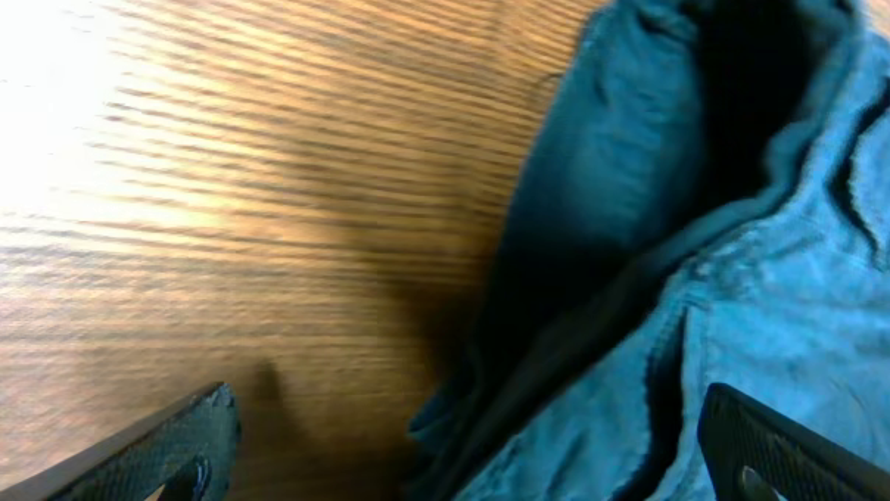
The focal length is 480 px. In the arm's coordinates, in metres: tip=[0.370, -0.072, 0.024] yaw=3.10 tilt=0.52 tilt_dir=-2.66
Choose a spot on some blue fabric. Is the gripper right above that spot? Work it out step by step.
Blue fabric: pixel (722, 249)
Spot straight below the gripper: (404, 333)
Gap right in the image ≈ 0.123 m
Gap up in the image ≈ 0.013 m
Image right, in the arm's axes = (cos(yaw), sin(yaw)) = (cos(3.10), sin(3.10)) = (-0.999, 0.042)
Image up, in the arm's axes = (-sin(yaw), cos(yaw)) = (-0.042, -0.999)
Move = gap right × image right + gap up × image up = 0.123 × (-0.999, 0.042) + 0.013 × (-0.042, -0.999) = (-0.123, -0.008) m
Goal = tip + move = (0.370, -0.072) + (-0.123, -0.008) = (0.247, -0.080) m
Length of the move = √((-0.123)² + (-0.008)²) = 0.123 m
Lined up (within 0.02 m)? 0.123 ≥ 0.02, so no
